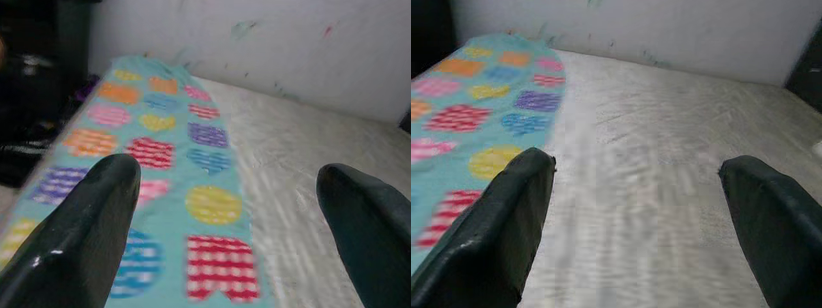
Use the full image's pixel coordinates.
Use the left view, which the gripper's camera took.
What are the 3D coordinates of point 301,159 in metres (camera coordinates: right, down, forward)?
(0.341, 0.019, 0.973)

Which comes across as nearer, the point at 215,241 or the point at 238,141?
the point at 215,241

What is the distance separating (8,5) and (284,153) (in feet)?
3.332

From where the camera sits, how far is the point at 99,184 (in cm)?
7.5

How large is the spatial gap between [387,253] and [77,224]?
72 millimetres

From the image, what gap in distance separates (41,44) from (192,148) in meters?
0.672

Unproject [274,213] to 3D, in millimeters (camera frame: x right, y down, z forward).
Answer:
(173, 150, 689)

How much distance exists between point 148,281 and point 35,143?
0.868 m

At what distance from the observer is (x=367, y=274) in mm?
72

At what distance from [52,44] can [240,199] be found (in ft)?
2.825

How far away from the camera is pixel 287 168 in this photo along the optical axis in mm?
896

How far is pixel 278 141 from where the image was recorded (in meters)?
1.042

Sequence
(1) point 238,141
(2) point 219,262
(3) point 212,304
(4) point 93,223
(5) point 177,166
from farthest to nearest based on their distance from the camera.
(1) point 238,141 > (5) point 177,166 > (2) point 219,262 > (3) point 212,304 > (4) point 93,223

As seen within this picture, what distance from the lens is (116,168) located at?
86 millimetres

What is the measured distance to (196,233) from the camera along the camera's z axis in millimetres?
568

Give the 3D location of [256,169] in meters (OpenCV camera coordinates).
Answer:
(0.155, 0.049, 0.834)

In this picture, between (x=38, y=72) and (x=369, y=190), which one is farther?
(x=38, y=72)

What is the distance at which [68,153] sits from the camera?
2.193 ft

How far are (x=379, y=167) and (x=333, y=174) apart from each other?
121.6 cm

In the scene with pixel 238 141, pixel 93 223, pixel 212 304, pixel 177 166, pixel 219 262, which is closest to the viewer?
pixel 93 223

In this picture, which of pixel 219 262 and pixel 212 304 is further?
pixel 219 262

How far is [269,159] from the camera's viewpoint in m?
0.912

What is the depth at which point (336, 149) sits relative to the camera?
3.727ft
